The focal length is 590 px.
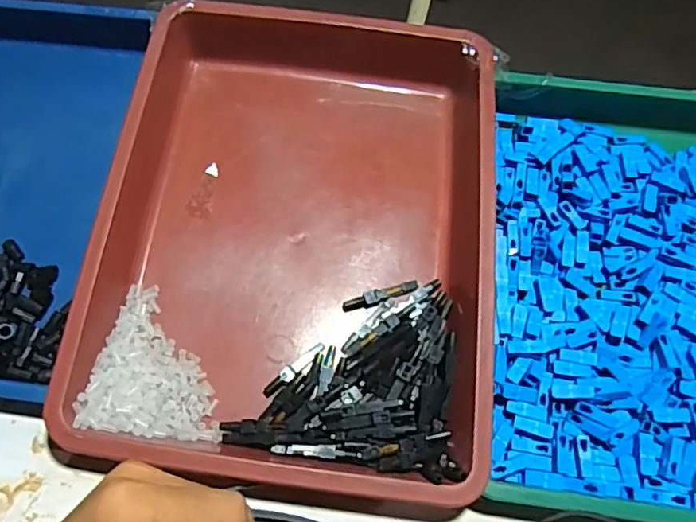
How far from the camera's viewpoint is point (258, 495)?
1.161 feet

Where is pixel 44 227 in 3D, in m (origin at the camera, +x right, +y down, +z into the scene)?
(-0.235, -0.026, 0.431)

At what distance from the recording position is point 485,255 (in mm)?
401

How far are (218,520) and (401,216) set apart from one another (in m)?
0.289

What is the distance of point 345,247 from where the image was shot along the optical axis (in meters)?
0.448

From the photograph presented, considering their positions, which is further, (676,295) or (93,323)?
(676,295)

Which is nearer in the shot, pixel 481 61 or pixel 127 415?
pixel 127 415

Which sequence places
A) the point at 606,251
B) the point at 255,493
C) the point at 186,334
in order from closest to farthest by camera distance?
the point at 255,493, the point at 186,334, the point at 606,251

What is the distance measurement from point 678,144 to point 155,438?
45.8cm

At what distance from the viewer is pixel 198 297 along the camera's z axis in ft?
1.385

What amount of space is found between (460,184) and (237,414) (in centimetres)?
23.2

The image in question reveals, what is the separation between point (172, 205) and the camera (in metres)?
0.440

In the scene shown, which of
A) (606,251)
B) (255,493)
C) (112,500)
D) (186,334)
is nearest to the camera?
(112,500)

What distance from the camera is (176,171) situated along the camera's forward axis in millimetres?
448

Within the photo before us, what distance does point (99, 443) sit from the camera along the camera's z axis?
33.8 cm

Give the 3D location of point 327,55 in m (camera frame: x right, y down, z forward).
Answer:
(-0.019, -0.173, 0.490)

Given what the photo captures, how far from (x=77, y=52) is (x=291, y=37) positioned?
183 millimetres

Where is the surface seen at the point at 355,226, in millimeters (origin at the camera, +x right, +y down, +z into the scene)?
(4, -27, 457)

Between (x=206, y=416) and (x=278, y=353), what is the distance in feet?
0.212

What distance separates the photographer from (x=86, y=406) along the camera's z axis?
1.152 feet

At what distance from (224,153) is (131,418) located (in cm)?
21.7

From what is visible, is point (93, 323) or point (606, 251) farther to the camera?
point (606, 251)

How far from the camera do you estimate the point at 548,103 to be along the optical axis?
1.611 feet
